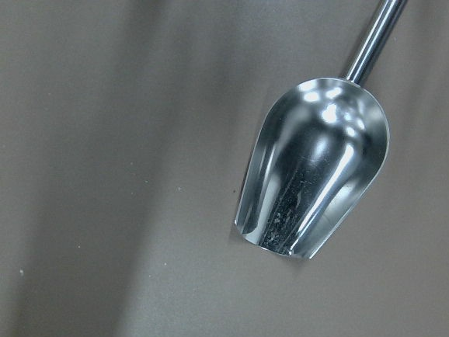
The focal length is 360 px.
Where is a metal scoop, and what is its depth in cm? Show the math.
Position in the image: (320, 153)
Edge pixels: (278, 100), (388, 146)
Size in pixels = sqrt((388 - 278)^2 + (146 - 100)^2) = 119 px
Real size ≈ 8.9 cm
Depth = focal length * real size / size in pixels = 360 * 8.9 / 119 = 26.9 cm
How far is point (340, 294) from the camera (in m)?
0.318
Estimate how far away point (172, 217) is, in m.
0.298
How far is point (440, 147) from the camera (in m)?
0.319
